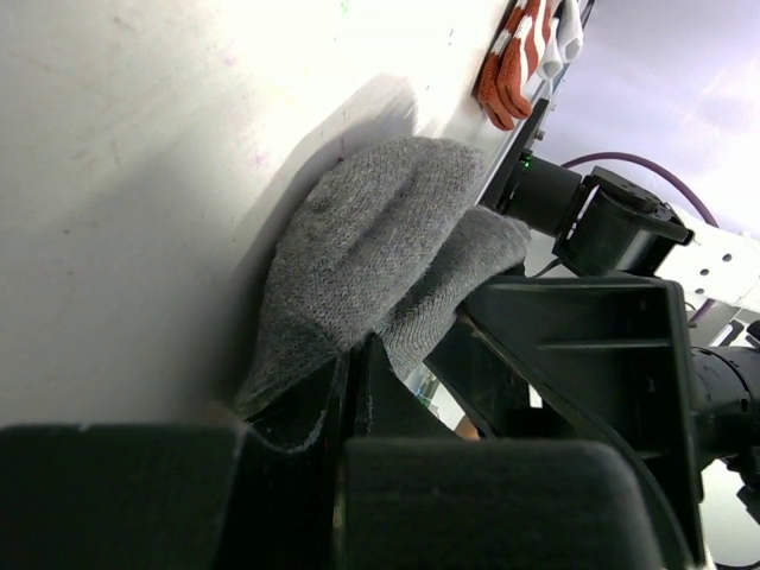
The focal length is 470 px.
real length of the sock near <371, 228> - 8.3 centimetres
